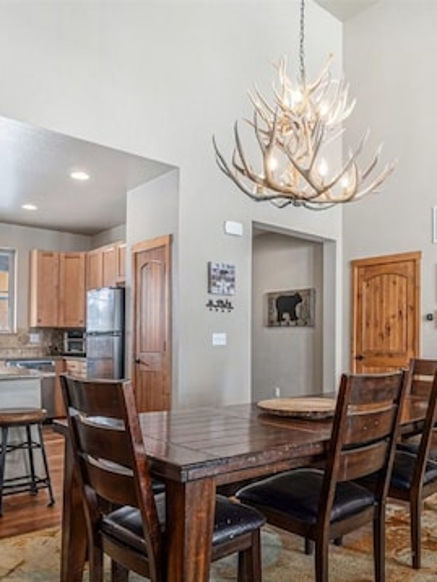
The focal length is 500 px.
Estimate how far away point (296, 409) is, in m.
2.396
